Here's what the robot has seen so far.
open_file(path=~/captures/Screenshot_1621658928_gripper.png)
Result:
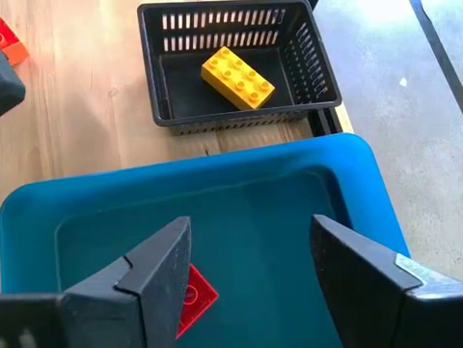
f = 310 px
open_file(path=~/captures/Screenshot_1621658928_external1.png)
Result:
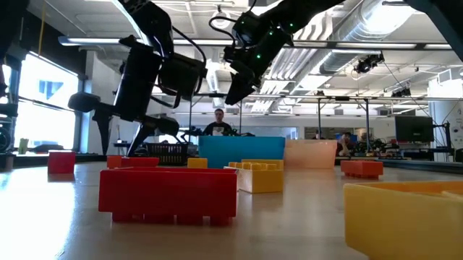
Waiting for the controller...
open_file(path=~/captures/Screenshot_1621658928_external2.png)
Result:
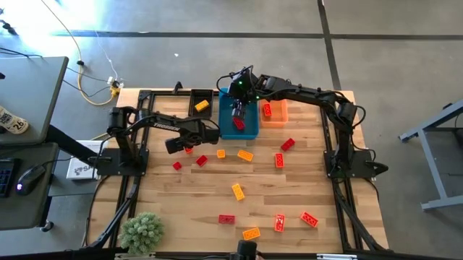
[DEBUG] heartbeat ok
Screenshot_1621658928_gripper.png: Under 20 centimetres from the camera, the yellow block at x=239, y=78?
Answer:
Nope
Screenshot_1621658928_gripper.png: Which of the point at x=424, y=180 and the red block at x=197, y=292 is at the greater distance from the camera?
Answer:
The point at x=424, y=180
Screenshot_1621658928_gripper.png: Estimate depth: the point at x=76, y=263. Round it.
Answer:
24 centimetres
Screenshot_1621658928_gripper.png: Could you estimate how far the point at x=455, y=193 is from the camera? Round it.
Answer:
142 centimetres
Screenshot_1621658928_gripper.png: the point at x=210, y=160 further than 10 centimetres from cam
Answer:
Yep
